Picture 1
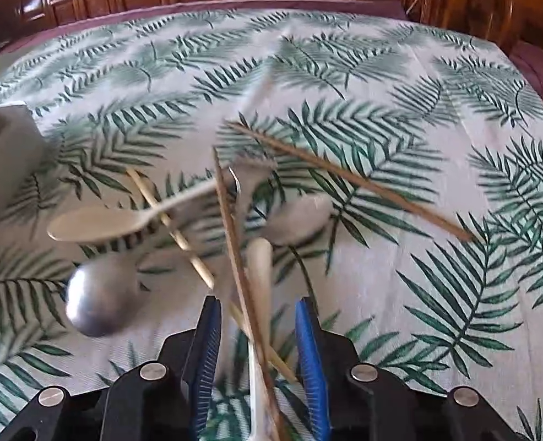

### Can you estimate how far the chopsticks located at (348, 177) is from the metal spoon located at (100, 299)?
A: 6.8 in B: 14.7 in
A: 6.8 in

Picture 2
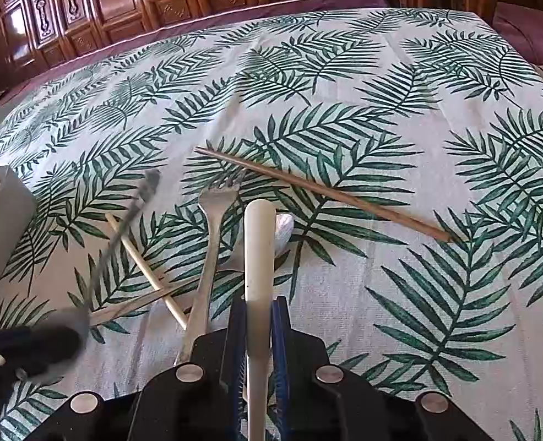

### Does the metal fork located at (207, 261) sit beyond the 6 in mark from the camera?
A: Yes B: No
A: Yes

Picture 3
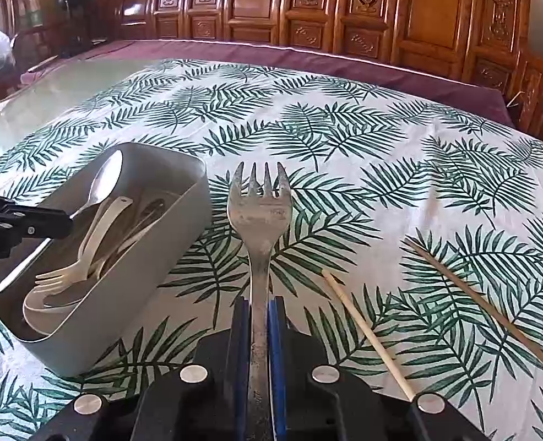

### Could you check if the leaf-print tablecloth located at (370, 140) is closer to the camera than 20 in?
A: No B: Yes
B: Yes

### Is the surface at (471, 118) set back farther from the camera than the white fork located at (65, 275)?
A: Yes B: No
A: Yes

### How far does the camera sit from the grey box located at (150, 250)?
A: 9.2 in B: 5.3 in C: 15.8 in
A: 9.2 in

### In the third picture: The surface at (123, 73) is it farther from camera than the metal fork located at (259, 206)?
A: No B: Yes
B: Yes

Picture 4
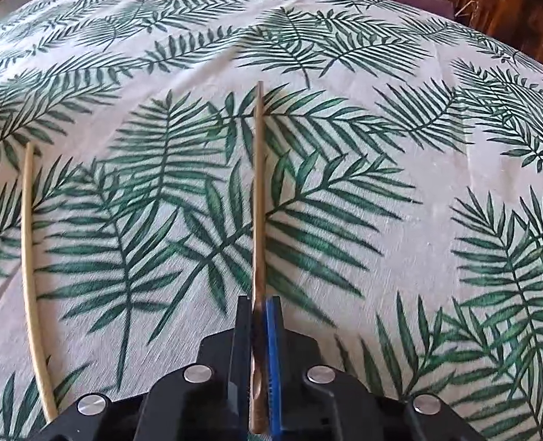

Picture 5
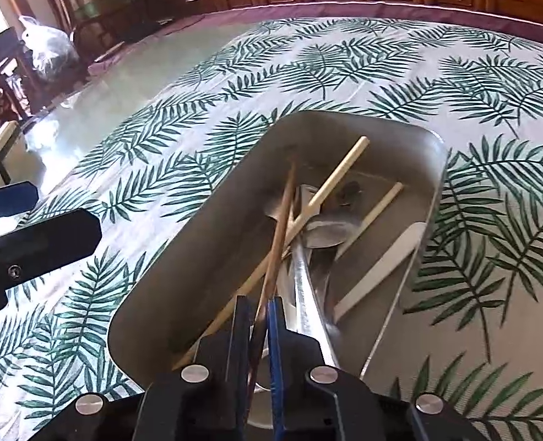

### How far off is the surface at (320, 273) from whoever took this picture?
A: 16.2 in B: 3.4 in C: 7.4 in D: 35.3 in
C: 7.4 in

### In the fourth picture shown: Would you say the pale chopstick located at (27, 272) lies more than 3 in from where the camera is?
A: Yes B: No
A: Yes

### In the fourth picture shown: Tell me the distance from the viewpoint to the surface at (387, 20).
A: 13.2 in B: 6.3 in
A: 13.2 in

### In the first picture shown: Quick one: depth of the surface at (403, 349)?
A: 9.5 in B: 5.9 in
B: 5.9 in

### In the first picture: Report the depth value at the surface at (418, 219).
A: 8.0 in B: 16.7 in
A: 8.0 in

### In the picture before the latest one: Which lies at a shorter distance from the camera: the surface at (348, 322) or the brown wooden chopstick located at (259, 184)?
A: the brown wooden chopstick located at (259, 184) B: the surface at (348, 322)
B: the surface at (348, 322)

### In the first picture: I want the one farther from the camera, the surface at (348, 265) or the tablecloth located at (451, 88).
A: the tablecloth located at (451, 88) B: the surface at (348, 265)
A: the tablecloth located at (451, 88)

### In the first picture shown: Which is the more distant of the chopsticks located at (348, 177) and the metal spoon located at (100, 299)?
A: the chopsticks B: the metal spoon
A: the chopsticks

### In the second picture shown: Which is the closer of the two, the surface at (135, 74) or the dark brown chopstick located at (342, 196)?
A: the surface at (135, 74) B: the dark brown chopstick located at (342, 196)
B: the dark brown chopstick located at (342, 196)

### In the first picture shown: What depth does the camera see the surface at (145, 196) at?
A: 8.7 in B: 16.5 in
A: 8.7 in

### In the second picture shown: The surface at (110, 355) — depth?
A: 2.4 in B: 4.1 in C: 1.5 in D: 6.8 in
D: 6.8 in

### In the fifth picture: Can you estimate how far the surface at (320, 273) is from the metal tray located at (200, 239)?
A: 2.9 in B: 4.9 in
A: 2.9 in

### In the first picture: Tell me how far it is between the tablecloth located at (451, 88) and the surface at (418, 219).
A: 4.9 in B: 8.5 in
B: 8.5 in

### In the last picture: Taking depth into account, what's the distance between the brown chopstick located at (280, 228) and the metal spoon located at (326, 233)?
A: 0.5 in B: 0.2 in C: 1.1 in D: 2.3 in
C: 1.1 in

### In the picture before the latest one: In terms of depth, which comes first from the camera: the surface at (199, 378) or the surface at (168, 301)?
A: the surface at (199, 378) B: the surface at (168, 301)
A: the surface at (199, 378)

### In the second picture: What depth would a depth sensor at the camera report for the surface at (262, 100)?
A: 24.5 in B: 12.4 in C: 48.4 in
B: 12.4 in

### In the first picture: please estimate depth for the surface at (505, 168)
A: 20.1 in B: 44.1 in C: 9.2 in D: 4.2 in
C: 9.2 in

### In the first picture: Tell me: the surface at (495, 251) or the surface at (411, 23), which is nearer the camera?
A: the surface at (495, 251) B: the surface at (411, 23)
A: the surface at (495, 251)

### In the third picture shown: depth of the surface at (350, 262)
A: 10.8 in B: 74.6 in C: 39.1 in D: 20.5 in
A: 10.8 in

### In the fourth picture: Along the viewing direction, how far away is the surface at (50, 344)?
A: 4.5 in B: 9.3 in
A: 4.5 in

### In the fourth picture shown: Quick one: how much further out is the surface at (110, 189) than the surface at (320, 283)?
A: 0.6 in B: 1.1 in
B: 1.1 in

